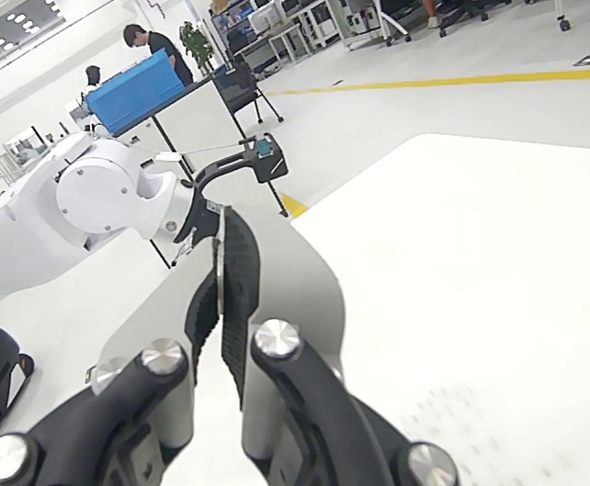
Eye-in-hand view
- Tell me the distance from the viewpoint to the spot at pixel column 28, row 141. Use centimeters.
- 542.1 centimeters
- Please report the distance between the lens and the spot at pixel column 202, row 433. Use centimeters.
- 45.0 centimeters
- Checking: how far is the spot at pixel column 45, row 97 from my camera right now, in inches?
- 219.2 inches
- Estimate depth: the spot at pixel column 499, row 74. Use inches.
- 112.5 inches
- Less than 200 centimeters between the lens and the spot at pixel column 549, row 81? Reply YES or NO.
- NO
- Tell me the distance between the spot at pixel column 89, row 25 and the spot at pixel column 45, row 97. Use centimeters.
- 119.6 centimeters
